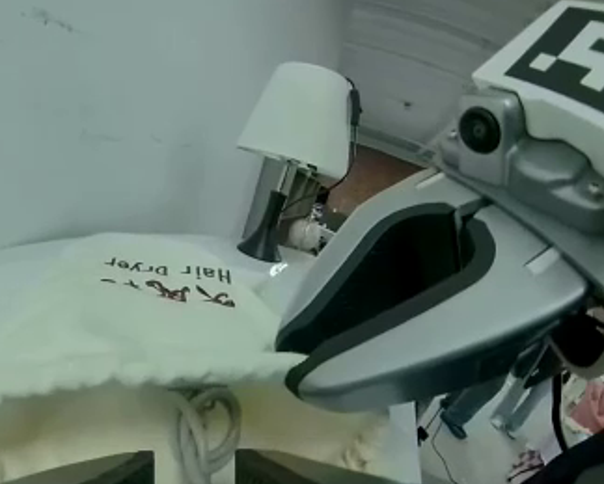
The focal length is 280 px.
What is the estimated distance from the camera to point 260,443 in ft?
0.441

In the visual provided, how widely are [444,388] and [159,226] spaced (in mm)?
636

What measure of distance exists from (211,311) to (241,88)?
0.784 metres

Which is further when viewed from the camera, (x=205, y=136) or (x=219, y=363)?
(x=205, y=136)

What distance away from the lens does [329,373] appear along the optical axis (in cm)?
9.1

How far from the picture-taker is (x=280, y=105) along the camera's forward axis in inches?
19.14

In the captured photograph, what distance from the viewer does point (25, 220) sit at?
0.271 meters

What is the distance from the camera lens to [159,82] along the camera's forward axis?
47.6 centimetres

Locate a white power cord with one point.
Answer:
(200,447)

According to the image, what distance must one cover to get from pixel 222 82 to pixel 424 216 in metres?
0.727

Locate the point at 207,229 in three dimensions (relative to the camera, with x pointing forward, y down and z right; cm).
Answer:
(84.3, -4.5, -28.1)

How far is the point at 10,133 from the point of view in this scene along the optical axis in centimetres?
22.8

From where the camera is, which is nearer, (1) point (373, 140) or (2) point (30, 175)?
(2) point (30, 175)

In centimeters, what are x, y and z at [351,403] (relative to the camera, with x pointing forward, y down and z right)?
(9.0, 5.4, 2.0)

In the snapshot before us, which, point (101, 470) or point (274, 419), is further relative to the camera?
point (274, 419)

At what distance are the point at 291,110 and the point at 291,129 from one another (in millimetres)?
34

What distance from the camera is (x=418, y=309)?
94 mm

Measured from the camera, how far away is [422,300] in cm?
9.5
